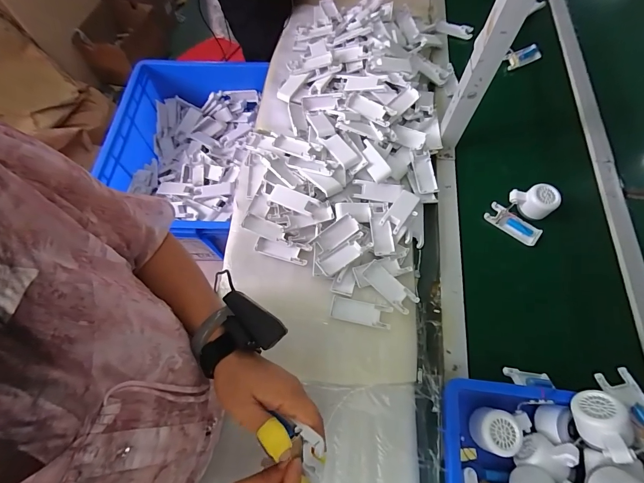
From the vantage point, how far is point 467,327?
582 millimetres

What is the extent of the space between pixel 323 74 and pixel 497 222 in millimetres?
499

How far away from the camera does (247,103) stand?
978 millimetres

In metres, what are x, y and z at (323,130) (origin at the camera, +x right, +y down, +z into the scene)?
(0.002, -0.227, 0.665)

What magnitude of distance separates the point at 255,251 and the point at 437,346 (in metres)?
0.37

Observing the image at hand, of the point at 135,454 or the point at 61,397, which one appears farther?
the point at 135,454

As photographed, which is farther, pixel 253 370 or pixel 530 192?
pixel 530 192

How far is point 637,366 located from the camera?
1.498 ft

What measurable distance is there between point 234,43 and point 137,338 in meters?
1.24

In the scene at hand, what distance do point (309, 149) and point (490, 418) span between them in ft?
1.79

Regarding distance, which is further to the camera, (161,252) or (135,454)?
(161,252)

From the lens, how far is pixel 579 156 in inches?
25.36

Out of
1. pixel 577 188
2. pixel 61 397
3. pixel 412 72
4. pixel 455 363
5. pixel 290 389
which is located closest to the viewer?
pixel 61 397

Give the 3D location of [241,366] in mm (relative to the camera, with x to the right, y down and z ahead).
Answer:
(-78, 122, 315)

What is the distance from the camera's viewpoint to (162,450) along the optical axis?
270 millimetres

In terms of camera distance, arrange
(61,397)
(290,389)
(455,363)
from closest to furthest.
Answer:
(61,397)
(290,389)
(455,363)

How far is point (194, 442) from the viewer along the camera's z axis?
0.30m

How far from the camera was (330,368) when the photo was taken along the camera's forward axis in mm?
534

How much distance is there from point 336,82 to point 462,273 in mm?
501

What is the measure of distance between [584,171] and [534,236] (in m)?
0.15

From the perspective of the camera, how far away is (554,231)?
2.040 ft

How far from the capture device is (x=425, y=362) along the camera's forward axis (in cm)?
54.5

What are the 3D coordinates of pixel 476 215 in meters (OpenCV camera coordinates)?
(0.312, -0.053, 0.658)
